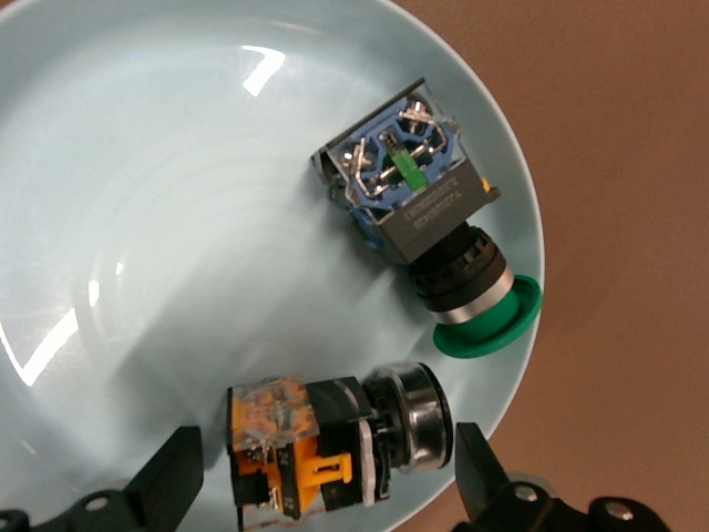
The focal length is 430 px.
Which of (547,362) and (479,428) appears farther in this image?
(547,362)

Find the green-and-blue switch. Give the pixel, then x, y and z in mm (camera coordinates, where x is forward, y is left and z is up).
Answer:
(415, 183), at (117, -16, 24)

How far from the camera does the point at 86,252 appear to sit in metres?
0.13

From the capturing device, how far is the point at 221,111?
128 millimetres

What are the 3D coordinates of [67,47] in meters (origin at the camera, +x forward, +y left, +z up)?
(0.108, 0.074, 0.057)

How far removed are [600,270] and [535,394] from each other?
0.06m

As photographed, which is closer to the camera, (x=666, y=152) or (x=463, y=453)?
(x=463, y=453)

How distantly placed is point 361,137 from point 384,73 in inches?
1.35

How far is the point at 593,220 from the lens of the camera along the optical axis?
17.1 centimetres

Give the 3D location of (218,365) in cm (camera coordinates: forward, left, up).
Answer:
(14.3, 4.6, -3.1)

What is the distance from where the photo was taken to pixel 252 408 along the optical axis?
125mm

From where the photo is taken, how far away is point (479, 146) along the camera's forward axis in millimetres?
137

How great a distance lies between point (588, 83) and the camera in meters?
0.16

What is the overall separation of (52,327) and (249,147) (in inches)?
3.14

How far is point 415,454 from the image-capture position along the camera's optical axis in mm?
124

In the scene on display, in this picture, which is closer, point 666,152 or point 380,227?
point 380,227

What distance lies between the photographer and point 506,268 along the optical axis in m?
0.13

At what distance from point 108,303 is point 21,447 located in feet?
0.16
